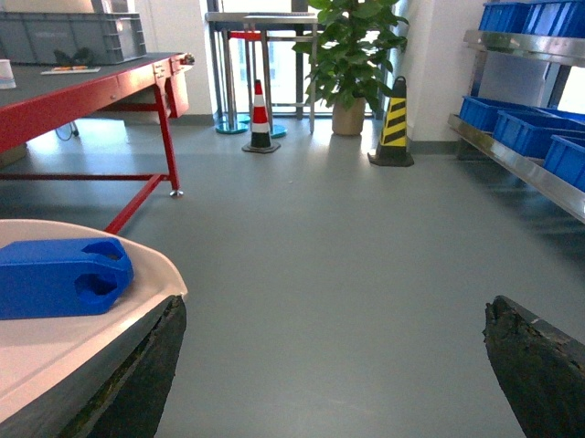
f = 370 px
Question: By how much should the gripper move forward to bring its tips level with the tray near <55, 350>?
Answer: 8.3 cm or so.

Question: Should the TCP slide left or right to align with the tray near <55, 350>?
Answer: Confirmed: left.

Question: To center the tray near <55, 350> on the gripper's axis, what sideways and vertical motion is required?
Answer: Shift 16.7 cm left and 11.6 cm down.

